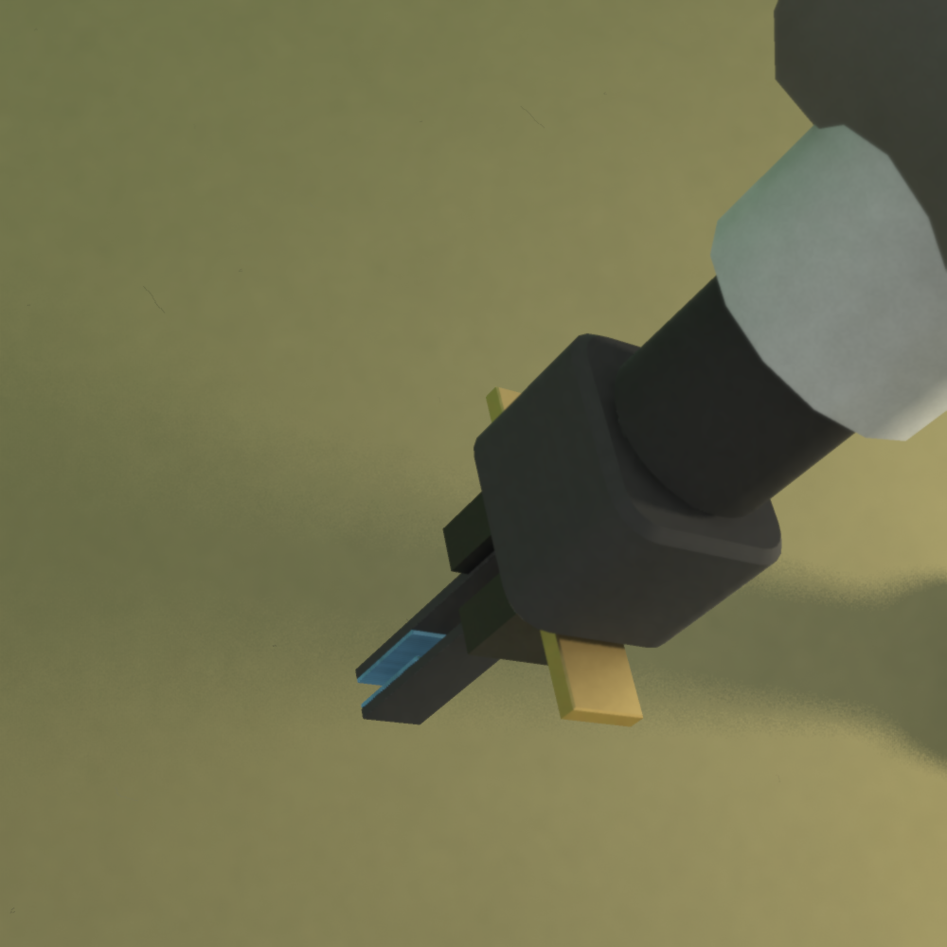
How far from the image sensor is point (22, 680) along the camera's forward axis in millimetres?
772

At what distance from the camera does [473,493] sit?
84.4cm

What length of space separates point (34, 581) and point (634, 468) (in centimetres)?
55.8

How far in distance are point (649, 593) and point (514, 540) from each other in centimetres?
3.4

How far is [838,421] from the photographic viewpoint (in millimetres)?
295

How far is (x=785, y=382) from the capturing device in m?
0.29

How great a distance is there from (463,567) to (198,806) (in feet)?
1.30

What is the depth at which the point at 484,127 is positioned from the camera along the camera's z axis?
1.03 meters

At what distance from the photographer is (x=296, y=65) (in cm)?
106.6

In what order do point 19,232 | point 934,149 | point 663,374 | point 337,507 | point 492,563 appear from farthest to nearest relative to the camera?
point 19,232
point 337,507
point 492,563
point 663,374
point 934,149

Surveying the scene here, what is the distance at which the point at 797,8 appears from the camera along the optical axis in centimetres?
27.8

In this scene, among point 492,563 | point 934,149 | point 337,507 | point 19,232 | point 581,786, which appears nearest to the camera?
point 934,149

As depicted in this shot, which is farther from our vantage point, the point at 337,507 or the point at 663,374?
the point at 337,507

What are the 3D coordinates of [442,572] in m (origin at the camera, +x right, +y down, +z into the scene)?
(-0.017, 0.055, 0.813)

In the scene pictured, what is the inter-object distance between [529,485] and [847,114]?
0.12m

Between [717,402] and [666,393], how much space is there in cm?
1.3

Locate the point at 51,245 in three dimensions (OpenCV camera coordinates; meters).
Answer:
(-0.276, -0.149, 0.959)

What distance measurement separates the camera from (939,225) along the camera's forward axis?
261 mm

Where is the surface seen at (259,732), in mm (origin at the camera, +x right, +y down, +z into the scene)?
(-111, 134, 755)

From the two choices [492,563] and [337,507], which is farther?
[337,507]

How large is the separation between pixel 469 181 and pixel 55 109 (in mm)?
302

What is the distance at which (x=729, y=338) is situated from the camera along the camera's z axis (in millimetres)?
306

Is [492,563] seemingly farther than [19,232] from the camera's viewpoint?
No
